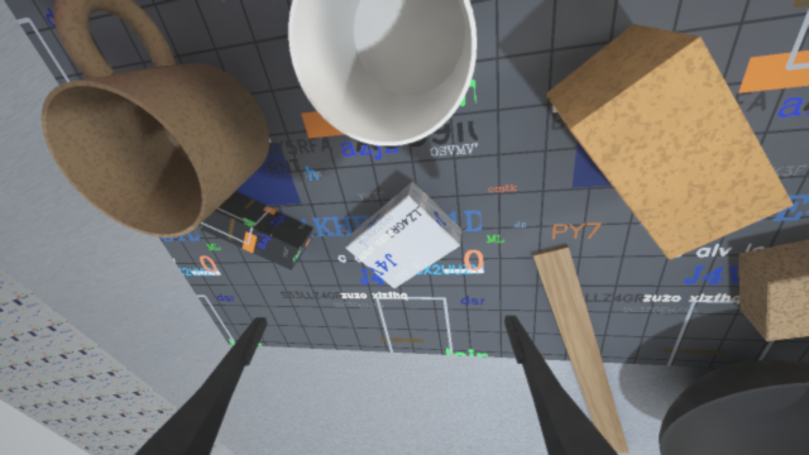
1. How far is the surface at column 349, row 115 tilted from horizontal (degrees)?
89°
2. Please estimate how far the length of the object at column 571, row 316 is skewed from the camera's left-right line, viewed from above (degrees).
64°
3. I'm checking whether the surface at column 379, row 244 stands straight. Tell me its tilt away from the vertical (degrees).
90°
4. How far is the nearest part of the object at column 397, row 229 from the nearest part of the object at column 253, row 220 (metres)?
0.03 m
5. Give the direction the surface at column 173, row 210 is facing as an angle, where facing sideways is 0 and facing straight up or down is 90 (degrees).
3°
